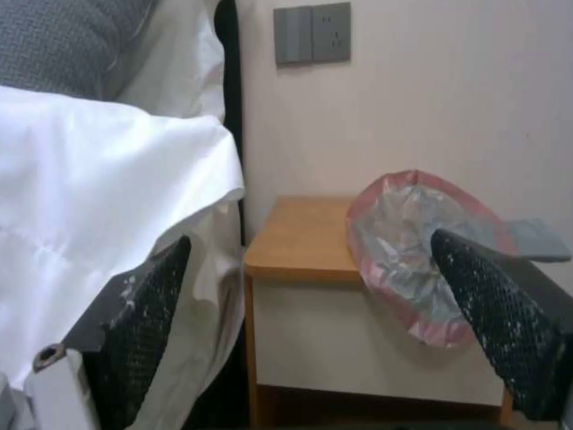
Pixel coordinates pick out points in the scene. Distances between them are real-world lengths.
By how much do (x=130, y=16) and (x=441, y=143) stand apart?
632mm

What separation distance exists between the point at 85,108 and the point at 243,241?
652 millimetres

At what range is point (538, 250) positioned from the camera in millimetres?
374

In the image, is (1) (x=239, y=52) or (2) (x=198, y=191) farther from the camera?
(1) (x=239, y=52)

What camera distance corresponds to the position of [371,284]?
14.45 inches

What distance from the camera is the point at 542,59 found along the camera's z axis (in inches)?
23.40

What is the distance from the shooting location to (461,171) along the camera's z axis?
677 mm

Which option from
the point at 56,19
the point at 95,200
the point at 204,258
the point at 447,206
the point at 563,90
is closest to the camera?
the point at 95,200

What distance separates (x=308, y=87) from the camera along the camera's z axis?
67.8 cm

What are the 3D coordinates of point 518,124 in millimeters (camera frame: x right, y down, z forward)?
(495, -145, 632)

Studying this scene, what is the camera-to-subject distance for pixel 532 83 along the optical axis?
1.995 ft

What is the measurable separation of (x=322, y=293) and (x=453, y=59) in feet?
1.564

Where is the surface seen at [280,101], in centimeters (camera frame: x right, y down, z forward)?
(-1.4, -19.7, 69.5)

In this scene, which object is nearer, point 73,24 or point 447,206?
point 73,24

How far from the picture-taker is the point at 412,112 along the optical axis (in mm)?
659

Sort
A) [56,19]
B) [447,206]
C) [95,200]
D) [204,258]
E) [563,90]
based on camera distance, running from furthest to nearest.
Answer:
[563,90] > [447,206] > [56,19] > [204,258] > [95,200]

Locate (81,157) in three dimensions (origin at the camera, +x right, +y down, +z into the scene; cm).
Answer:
(-10.2, -2.1, 14.8)

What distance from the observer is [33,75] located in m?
0.338

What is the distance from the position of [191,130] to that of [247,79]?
1.853ft

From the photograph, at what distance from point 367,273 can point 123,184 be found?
0.974 feet

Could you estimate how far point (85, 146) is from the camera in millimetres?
150

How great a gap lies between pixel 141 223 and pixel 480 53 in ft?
2.305
